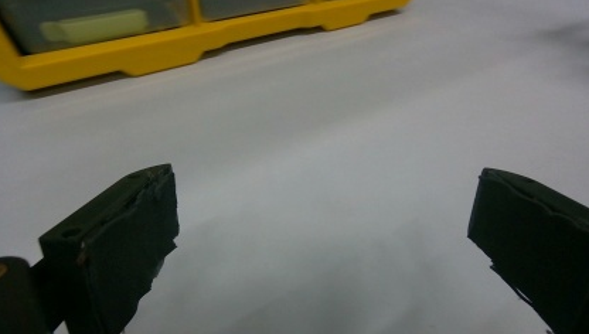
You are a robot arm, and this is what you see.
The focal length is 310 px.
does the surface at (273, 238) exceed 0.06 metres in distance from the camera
Yes
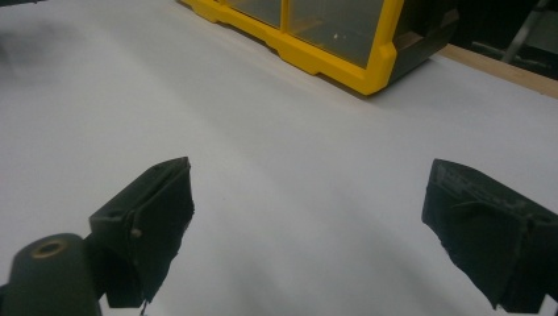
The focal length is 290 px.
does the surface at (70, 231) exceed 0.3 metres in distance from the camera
No
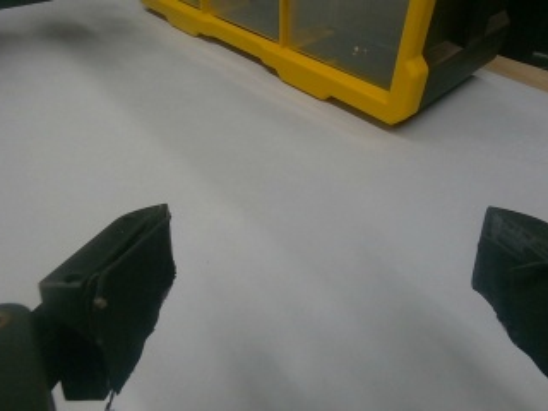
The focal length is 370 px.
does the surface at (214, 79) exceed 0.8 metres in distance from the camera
No
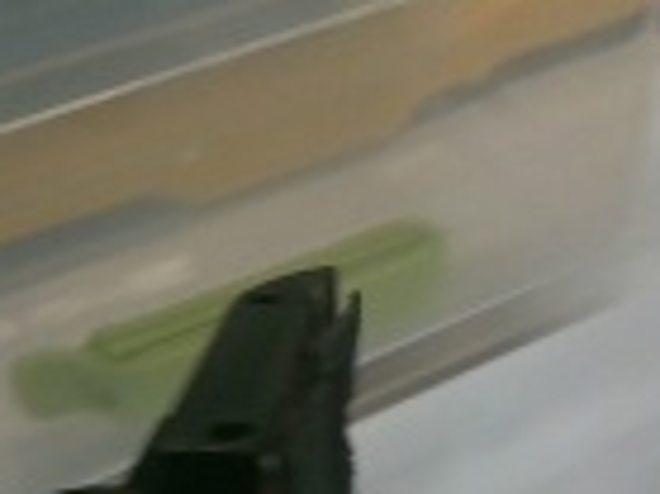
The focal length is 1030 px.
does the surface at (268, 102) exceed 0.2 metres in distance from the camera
No
